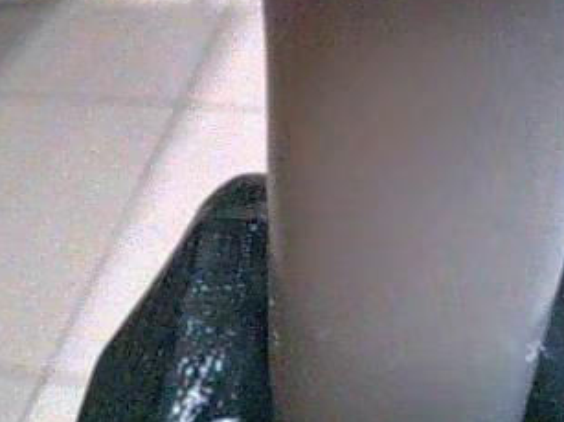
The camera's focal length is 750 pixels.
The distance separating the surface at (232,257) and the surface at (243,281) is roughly 3 mm.
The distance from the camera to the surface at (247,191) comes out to 76 mm.
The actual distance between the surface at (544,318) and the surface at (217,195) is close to 34 mm.
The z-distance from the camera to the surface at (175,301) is 64 mm.
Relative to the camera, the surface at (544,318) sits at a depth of 57 mm.
